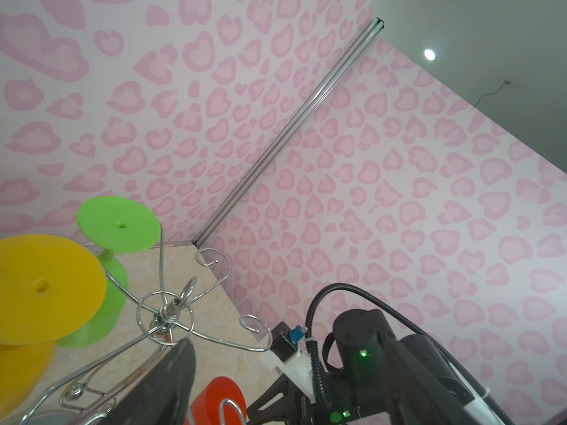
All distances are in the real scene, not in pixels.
1. From the spot at <417, 398>, how far is the spot at <432, 151>?
79.6 centimetres
2. Find the distance between the spot at <391, 160> and the camera.
75.8 centimetres
3. At what distance from the camera does the spot at <417, 398> appear?
6.9 centimetres
4. Between the spot at <370, 26> and the spot at <236, 113>, which is nearer the lens?
The spot at <236, 113>
5. how far away is the spot at <432, 151> from the camera in this shot
71.9 centimetres
